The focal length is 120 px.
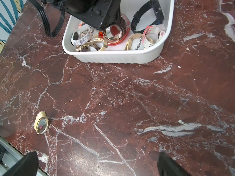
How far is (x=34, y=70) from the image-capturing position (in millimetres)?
398

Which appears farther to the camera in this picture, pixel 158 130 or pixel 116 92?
pixel 116 92

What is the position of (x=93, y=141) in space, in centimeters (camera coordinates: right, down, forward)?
(-5.6, 11.1, 27.1)

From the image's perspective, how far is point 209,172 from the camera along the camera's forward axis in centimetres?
21.6

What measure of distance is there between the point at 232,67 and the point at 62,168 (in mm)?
382

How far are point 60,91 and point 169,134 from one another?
282 mm

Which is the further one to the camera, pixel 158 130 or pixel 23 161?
pixel 158 130

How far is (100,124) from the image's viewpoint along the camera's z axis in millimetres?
279

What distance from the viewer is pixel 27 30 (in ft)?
1.608

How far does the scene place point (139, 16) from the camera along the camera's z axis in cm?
32.5

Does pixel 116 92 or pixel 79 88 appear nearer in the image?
pixel 116 92

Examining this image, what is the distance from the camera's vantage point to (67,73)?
35.0cm

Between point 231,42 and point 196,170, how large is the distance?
0.218 m

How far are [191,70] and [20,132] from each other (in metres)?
0.468

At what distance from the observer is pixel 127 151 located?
0.249 meters

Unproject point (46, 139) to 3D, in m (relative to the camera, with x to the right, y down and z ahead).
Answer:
(-0.190, 0.128, 0.302)

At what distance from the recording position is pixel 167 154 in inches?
9.21
